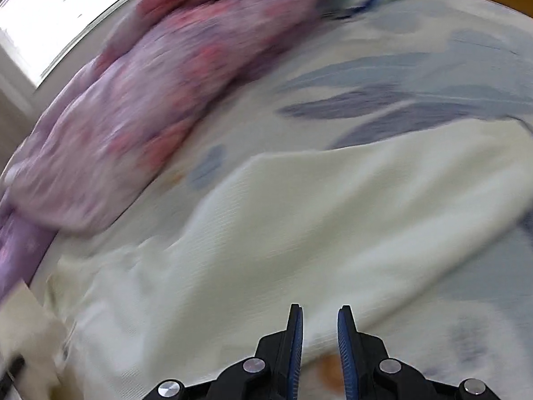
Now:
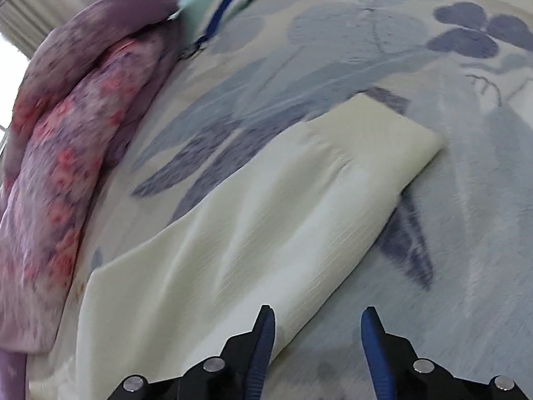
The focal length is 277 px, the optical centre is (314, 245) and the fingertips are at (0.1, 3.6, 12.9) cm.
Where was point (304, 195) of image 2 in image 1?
[482, 170]
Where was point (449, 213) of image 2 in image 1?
out of view
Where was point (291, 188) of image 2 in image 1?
[473, 161]
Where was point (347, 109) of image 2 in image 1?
[506, 126]
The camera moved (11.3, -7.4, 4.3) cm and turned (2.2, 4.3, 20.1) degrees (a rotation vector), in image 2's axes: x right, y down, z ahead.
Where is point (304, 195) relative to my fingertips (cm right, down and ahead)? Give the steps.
In image 1: (482, 170)
Lens distortion: too large to triangulate
Estimated depth: about 18.8 cm
Right of the camera = (x - centre x) * depth / focal length = (304 - 314) * 18.8 / 277 = -0.7 cm
Down from the camera = (y - centre y) * depth / focal length = (195 - 245) * 18.8 / 277 = -3.4 cm
From the fingertips = (right, down, depth) - fingertips = (-0.7, -3.4, 18.8) - (0.1, 3.6, 12.9) = (-0.8, -7.0, 5.9) cm
Is that point where the fingertips would close? no
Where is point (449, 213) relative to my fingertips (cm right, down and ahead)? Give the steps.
In image 1: out of view, so can't triangulate
Estimated depth: about 16.6 cm
Right of the camera: about 8.9 cm
Down from the camera: about -2.1 cm
From the fingertips = (right, down, depth) - fingertips = (8.9, -2.1, 16.6) - (0.1, 3.6, 12.9) = (8.8, -5.7, 3.7) cm
Is that point where the fingertips would close? no
